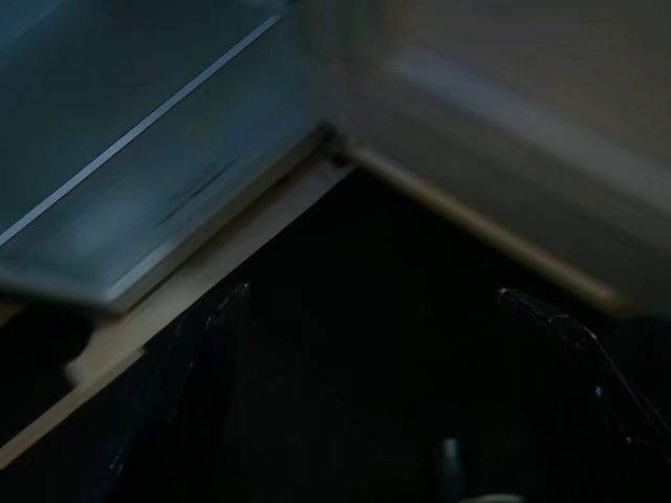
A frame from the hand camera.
<question>The spot at (82,277) — depth, in centimetres?</question>
<answer>The depth at the spot at (82,277) is 41.9 cm.</answer>
<question>Can you measure the spot at (55,25) to the spot at (165,233), in centimetres?</question>
<answer>A straight line from the spot at (55,25) to the spot at (165,233) would be 20.6 cm long.</answer>
<question>How far is the spot at (199,235) from me, looking through this camera, in centimetres?</question>
<answer>From the viewpoint of this photo, the spot at (199,235) is 48.4 cm away.</answer>
<question>is the spot at (649,407) further away than 10 cm from cam
Answer yes or no.</question>
<answer>no</answer>
<question>Can you tell how far the spot at (113,247) is from the camera, in centimetres?</question>
<answer>The spot at (113,247) appears at a camera distance of 42.1 cm.</answer>
<question>Please estimate how far the spot at (649,407) lies from the spot at (199,235). Answer in centimetres.</question>
<answer>The vector from the spot at (649,407) to the spot at (199,235) has a length of 46.8 cm.</answer>
<question>distance camera the spot at (55,25)
Answer in centimetres.</question>
<answer>The picture puts the spot at (55,25) at a depth of 36.8 cm.</answer>
<question>If I'm looking through this camera, how far away is the spot at (165,233), in centimetres?</question>
<answer>The depth at the spot at (165,233) is 45.4 cm.</answer>
